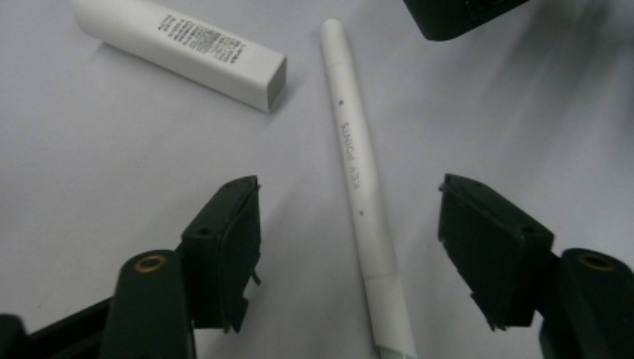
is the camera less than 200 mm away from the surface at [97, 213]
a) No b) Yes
b)

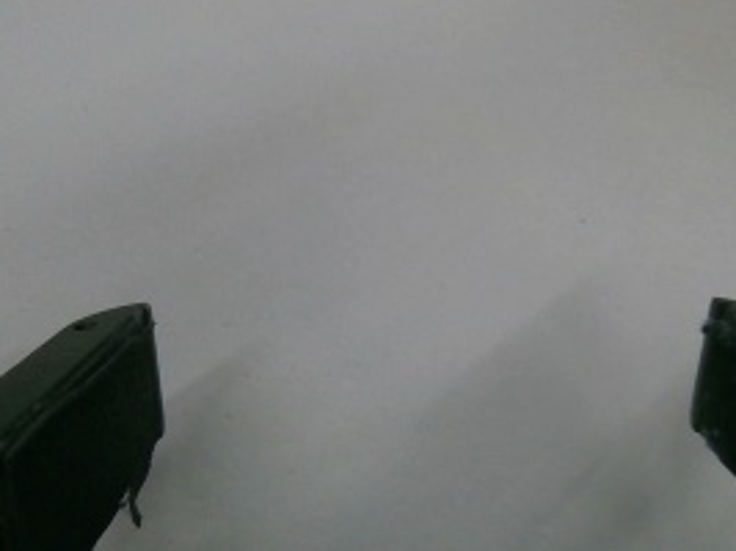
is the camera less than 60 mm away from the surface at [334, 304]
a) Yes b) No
b)

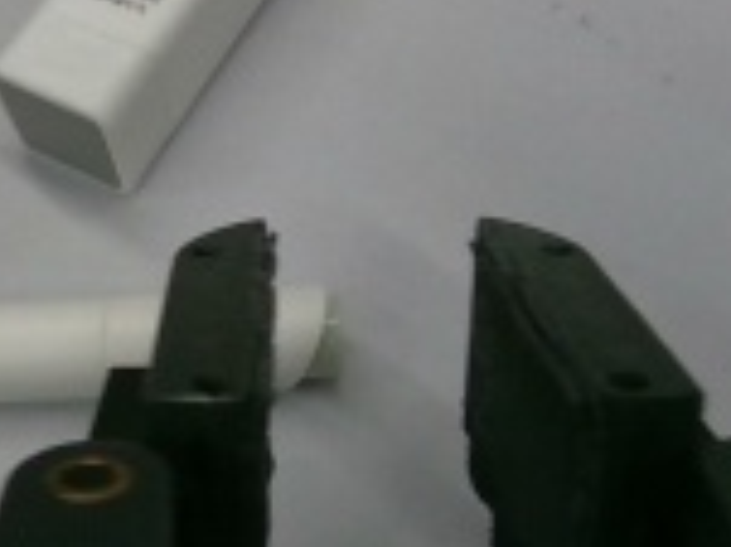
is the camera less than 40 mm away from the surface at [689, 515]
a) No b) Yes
a)

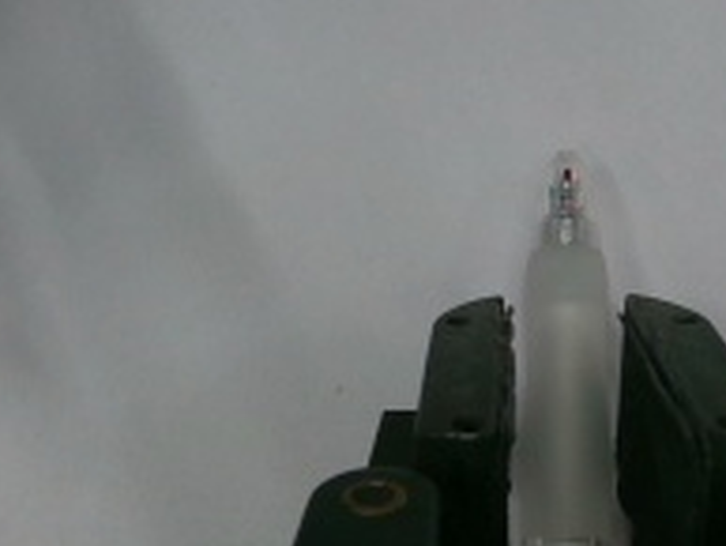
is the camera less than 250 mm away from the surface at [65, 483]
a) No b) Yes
b)

